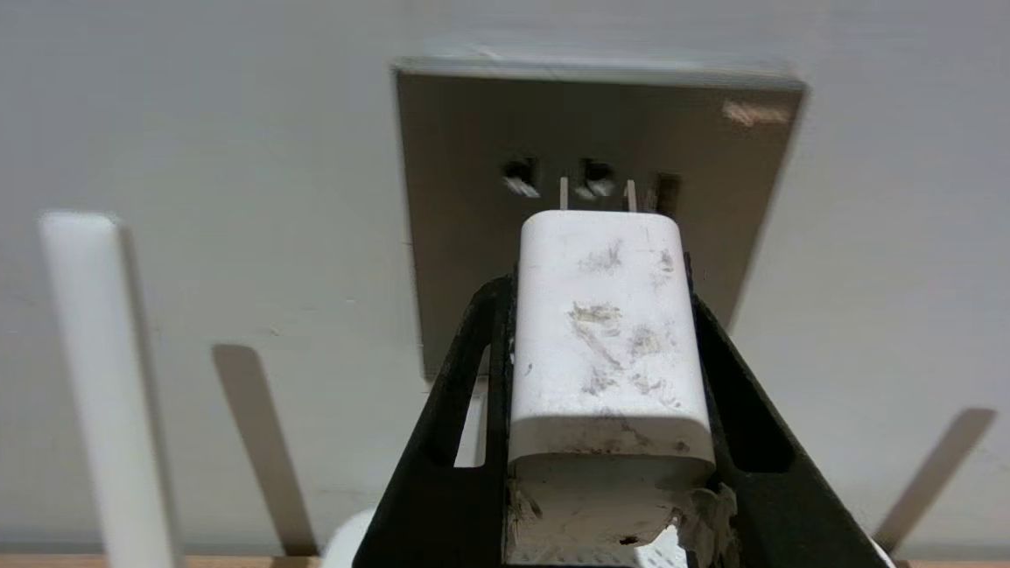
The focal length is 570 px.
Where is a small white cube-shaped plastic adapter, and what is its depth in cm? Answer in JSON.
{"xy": [611, 449], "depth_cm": 8.4}
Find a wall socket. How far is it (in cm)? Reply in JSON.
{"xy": [685, 129], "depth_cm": 12.8}
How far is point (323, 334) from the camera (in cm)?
17.8
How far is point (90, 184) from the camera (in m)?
0.147
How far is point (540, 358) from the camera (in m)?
0.091
